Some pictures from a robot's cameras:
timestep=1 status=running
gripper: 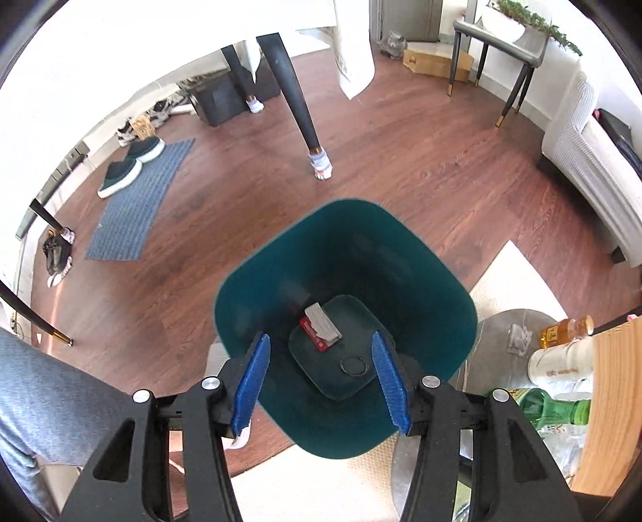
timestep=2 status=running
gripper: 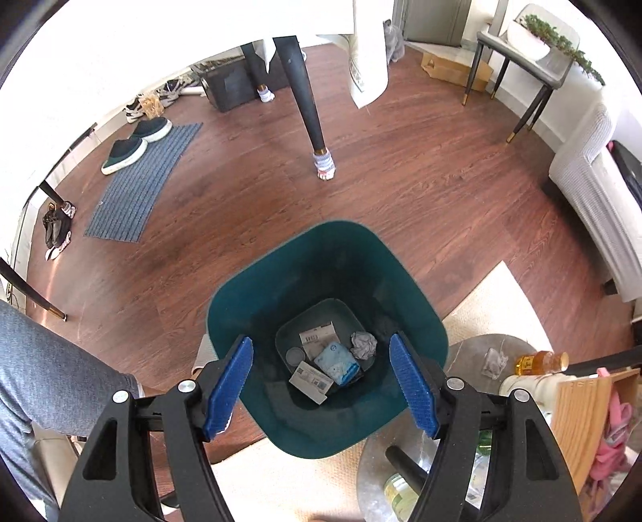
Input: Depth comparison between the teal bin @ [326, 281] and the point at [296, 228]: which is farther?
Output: the point at [296, 228]
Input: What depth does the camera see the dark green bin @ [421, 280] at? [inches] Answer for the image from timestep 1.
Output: 11.0 inches
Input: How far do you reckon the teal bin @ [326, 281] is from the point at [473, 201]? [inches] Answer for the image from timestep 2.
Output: 21.8 inches
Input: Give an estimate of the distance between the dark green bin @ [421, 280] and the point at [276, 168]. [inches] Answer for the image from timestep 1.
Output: 23.1 inches
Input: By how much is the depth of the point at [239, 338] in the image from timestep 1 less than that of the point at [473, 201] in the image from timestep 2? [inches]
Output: 14.8 inches
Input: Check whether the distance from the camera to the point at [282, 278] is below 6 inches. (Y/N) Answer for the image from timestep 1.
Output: N
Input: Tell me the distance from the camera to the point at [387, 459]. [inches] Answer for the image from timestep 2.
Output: 12.1 inches
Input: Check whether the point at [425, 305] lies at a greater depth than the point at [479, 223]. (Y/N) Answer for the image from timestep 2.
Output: N
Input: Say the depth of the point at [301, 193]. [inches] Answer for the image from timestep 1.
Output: 25.3 inches
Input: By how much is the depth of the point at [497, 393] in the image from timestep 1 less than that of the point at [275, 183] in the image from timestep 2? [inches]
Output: 23.7 inches
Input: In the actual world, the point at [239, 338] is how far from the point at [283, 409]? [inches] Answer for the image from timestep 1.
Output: 3.7 inches
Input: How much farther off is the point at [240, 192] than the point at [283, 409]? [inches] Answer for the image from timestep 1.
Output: 17.1 inches
